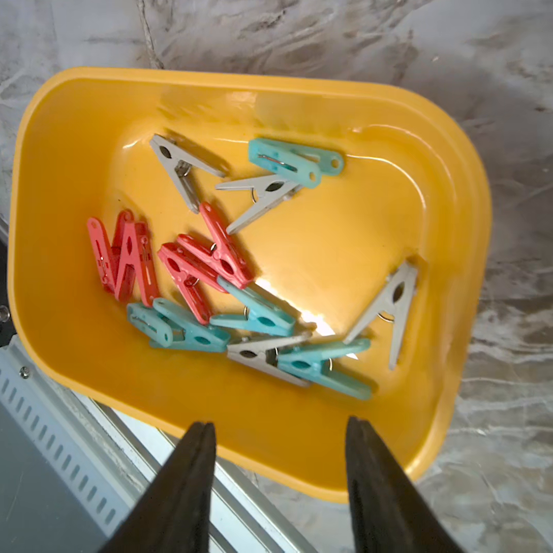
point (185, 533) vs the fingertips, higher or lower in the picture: Lower.
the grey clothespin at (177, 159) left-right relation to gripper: Left.
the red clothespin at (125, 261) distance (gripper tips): 18.9cm.
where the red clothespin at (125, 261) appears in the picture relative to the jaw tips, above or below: Above.
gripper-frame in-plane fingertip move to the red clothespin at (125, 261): Left: 11.1cm; down: 3.2cm.
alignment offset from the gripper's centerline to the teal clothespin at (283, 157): Left: 0.1cm; up: 4.0cm.
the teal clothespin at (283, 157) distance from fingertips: 13.7cm.
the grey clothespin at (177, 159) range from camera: 22.5cm.
